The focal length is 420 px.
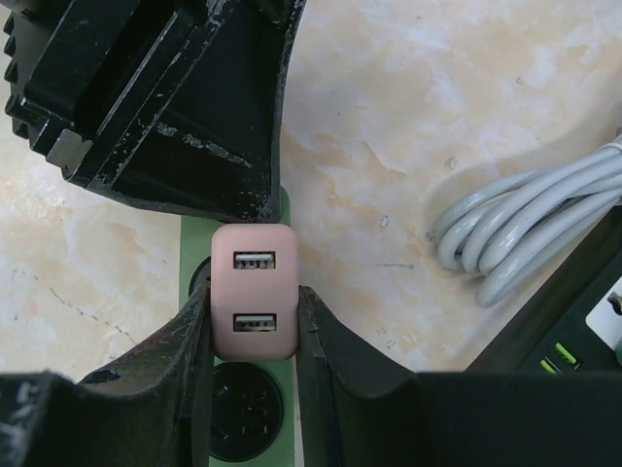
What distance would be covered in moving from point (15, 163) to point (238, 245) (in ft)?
0.474

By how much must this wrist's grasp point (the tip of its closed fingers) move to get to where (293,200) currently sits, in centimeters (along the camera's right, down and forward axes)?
(0.8, -3.7, 5.7)

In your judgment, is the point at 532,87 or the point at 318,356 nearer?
the point at 318,356

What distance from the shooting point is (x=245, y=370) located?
0.527 ft

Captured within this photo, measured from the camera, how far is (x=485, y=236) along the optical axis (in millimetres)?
179

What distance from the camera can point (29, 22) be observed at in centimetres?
9.5

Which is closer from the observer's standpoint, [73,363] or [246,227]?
[246,227]

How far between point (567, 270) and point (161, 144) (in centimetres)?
19.2

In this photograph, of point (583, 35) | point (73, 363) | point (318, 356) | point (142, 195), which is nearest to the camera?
point (318, 356)

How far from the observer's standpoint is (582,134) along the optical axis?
0.233 meters

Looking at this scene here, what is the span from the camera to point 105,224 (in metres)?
0.192

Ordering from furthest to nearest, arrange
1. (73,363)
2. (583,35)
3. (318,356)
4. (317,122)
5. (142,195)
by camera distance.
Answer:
1. (583,35)
2. (317,122)
3. (73,363)
4. (142,195)
5. (318,356)

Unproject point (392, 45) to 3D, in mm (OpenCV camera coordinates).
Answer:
(43, -100, 228)

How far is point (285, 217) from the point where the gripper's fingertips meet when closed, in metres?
0.048

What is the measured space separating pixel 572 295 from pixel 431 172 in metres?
0.082

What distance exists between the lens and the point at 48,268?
0.185 m

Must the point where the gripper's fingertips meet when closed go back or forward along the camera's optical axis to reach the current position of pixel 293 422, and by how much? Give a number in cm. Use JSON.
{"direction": "forward", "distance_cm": 2.7}

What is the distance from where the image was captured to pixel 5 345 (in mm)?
177

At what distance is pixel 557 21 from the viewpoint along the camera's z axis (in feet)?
0.798

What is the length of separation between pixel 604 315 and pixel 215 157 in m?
0.170

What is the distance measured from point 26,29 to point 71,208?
4.42 inches

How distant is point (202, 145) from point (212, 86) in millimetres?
18

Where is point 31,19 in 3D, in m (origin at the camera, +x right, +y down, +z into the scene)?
(-0.066, -0.051, 0.093)

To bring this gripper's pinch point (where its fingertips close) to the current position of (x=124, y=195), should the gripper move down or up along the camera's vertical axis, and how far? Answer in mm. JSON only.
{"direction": "up", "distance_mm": 32}

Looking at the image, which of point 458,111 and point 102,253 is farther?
point 458,111

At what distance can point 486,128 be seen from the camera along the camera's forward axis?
226 millimetres

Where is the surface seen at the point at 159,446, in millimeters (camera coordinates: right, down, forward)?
(-20, 28, 53)
